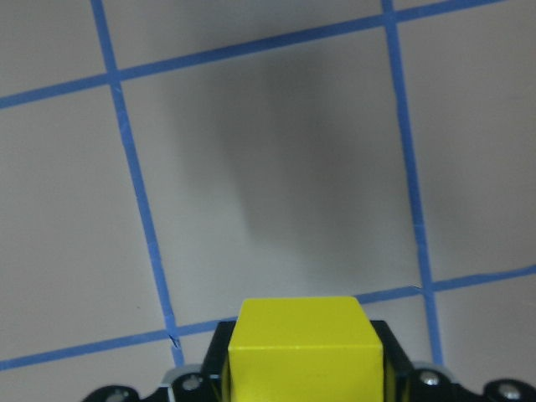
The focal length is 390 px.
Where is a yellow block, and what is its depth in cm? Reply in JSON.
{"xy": [310, 349], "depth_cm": 13.1}
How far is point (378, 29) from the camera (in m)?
0.323
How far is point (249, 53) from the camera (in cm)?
32.7
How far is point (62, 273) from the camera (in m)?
0.354
